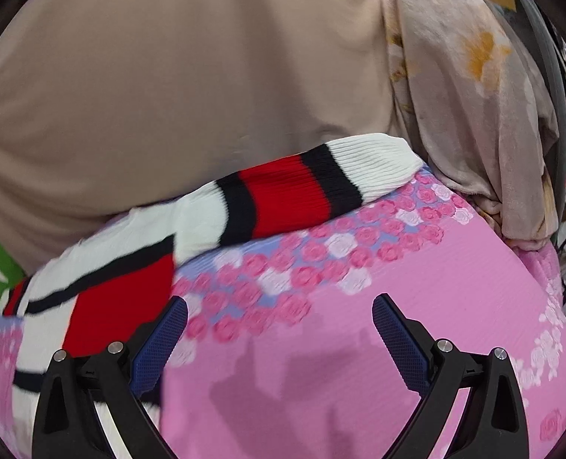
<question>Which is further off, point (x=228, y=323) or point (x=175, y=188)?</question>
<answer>Point (x=175, y=188), it's more distant.</answer>
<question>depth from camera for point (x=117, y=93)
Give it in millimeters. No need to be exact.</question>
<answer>Its depth is about 257 mm.</answer>
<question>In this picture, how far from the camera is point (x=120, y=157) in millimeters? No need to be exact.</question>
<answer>328 mm.</answer>
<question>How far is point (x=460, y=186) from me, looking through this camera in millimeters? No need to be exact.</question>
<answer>Roughly 290 mm.</answer>
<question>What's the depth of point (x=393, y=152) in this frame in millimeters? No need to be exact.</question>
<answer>I'd estimate 343 mm.</answer>
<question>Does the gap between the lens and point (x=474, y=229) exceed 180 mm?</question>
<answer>yes</answer>
